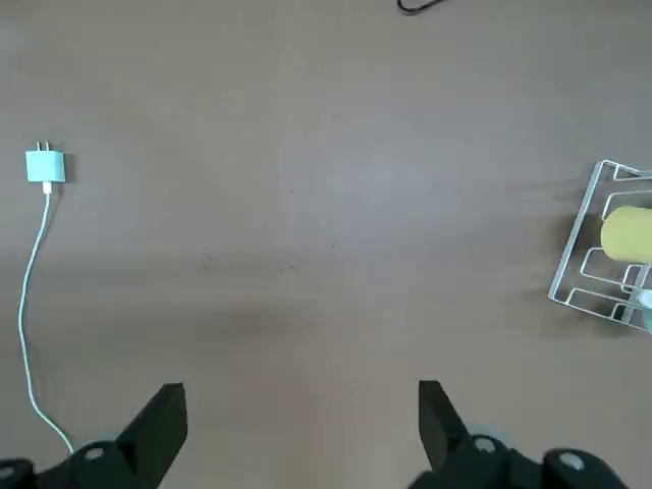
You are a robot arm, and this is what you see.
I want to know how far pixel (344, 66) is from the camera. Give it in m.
approx. 0.58 m
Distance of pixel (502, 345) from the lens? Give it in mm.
approx. 621 mm
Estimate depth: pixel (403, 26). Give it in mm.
approx. 580 mm
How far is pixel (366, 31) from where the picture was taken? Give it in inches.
approx. 23 in
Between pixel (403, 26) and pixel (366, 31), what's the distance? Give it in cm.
approx. 6 cm
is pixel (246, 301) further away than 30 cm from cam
yep
